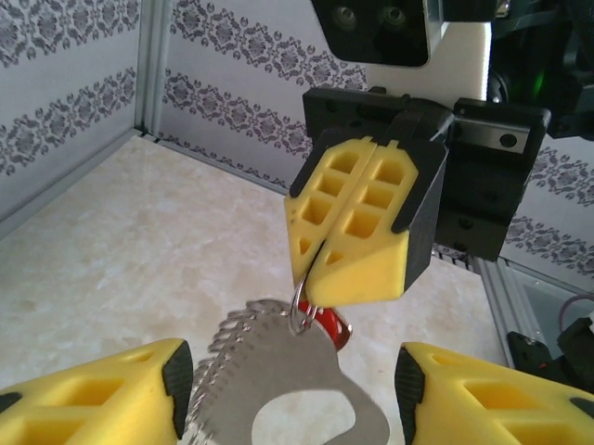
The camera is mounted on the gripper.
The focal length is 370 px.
Estimate the camera's range to point 536,245.
Answer:
It's about 73.5 centimetres away.
Estimate the camera's range to point 225,46.
Answer:
It's about 63.2 centimetres away.
Estimate the camera's range to the key located at 331,324.
Answer:
It's about 15.3 centimetres away.
